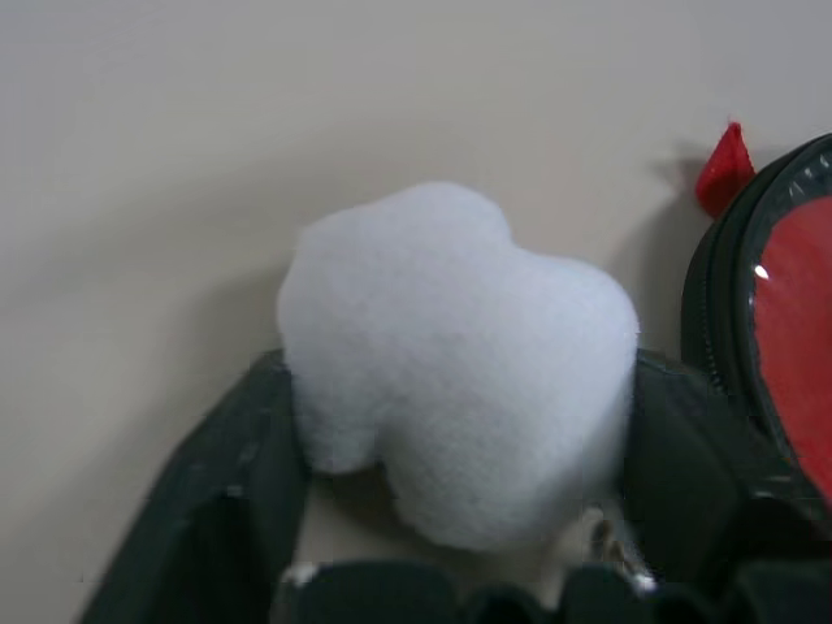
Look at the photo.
[request] I'd like the distance from the camera to the pom-pom charm. Round it.
[reply] 7 centimetres
[request] How wide does the hand have to open to take the pom-pom charm? Round it.
[reply] 4 centimetres
[request] Along its longest axis, how long is the pom-pom charm? Round it.
[reply] 6 centimetres
